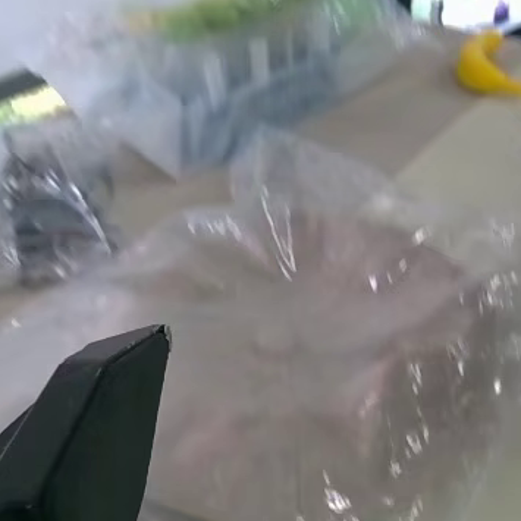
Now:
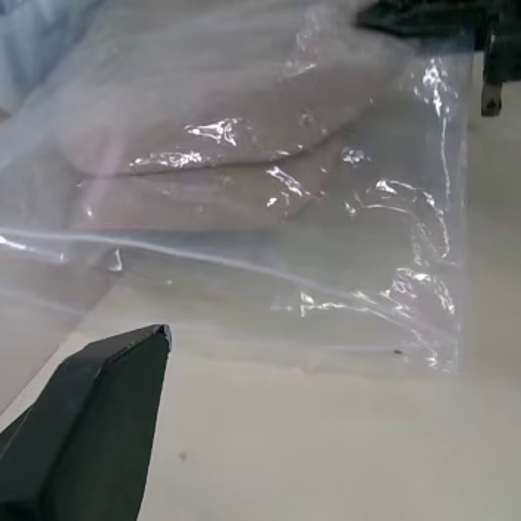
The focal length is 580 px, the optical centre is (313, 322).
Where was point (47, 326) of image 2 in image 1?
[186, 341]
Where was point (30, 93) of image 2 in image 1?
[190, 163]
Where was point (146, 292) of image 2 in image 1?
[267, 325]
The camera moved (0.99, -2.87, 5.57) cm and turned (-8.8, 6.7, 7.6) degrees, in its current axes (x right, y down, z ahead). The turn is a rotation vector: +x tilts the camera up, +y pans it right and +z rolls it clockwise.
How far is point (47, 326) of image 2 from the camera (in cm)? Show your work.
Match in image 1: (186, 341)
Lens distortion: small
Without the rotation = (186, 341) rotated by (8.8, -6.7, -7.6) degrees = (110, 273)
Parallax in x = 110 - 47 = 63 px
Pixels from centre = 110 - 313 = -203 px
Depth = (focal length × move right - pixels from centre × move ahead) / parallax = (580 × 0.99 - (-203) × 5.57) / 63 = (574.2 - (-1130.71)) / 63 = 1704.91 / 63 = 27.1 cm
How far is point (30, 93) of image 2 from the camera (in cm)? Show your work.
Match in image 1: (190, 163)
Lens distortion: too large to triangulate
Depth by eye ≈ 35.8 cm
